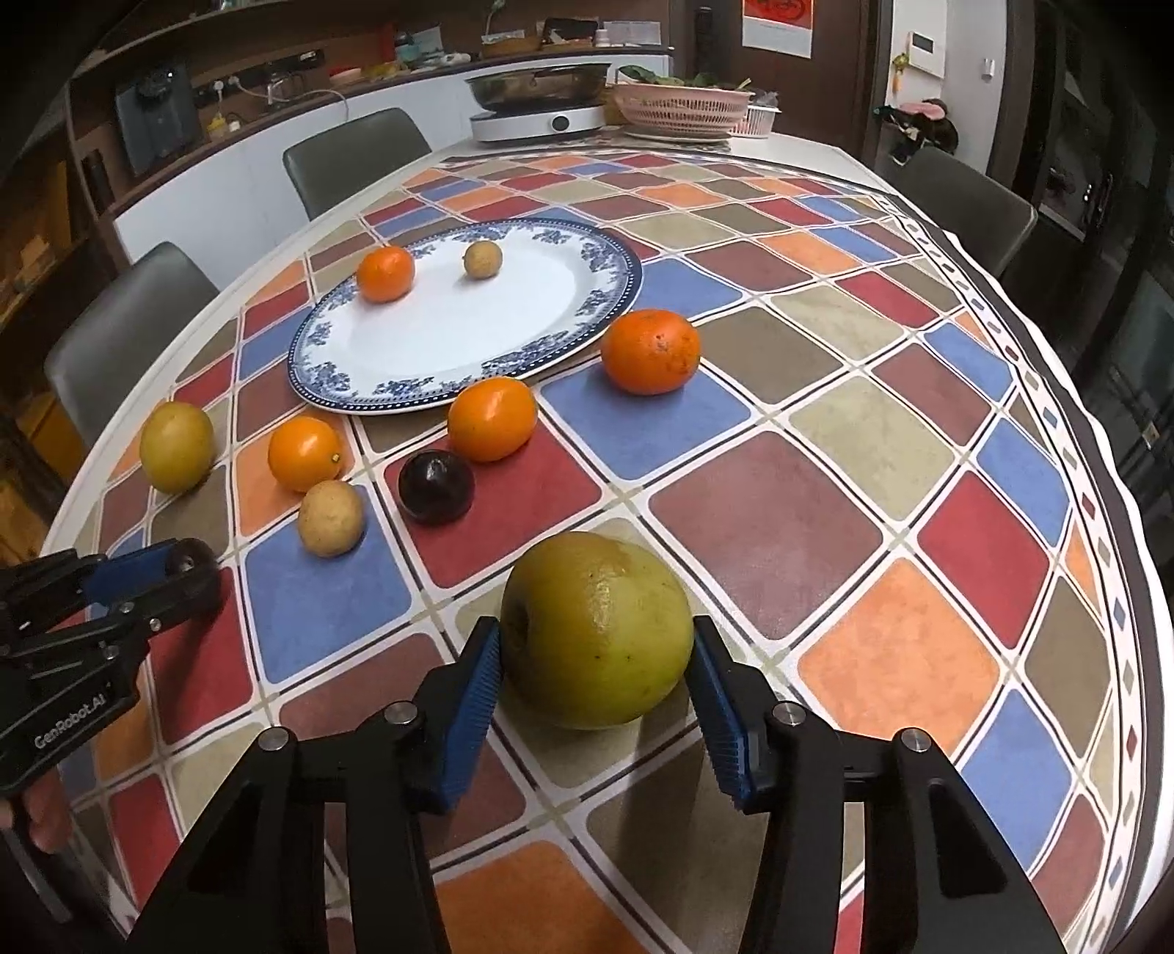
Operator: What's the depth to the yellow fruit at (x=596, y=621)? Tell me briefly.
Robot: Close to 0.088m.
Operator: The small tan fruit at (x=332, y=518) is how far from the yellow fruit at (x=596, y=621)? Tell me briefly.
Robot: Approximately 0.106m.
Operator: Pick the farther one: the plate at (x=409, y=352) or the small tan fruit at (x=332, y=518). Answer in a sentence.
Robot: The plate is further away.
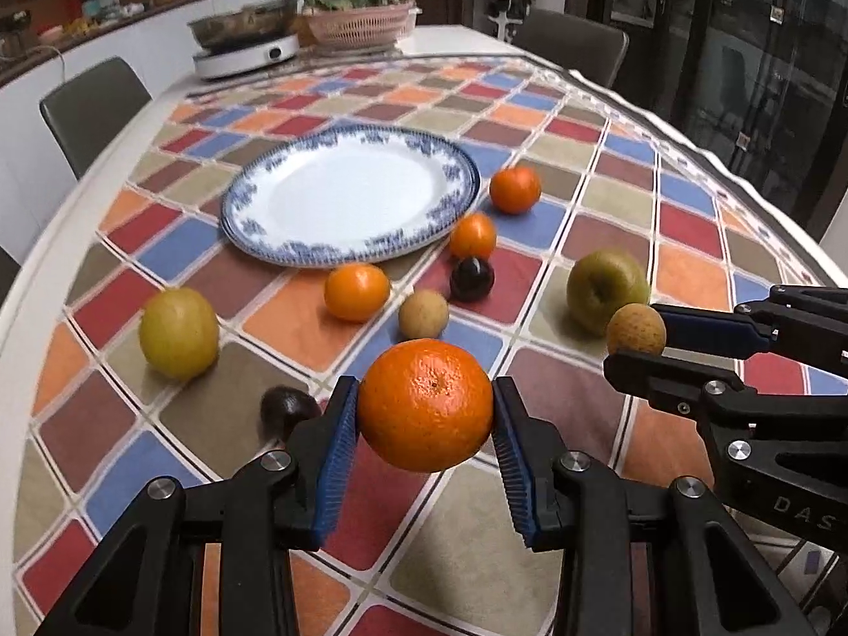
Operator: What's the depth to the large orange at (x=423, y=396)? Tell me briefly.
Robot: Close to 0.100m.
Operator: The large orange at (x=423, y=396) is how far from the white plate at (x=348, y=192)? Tell me briefly.
Robot: Approximately 0.258m.
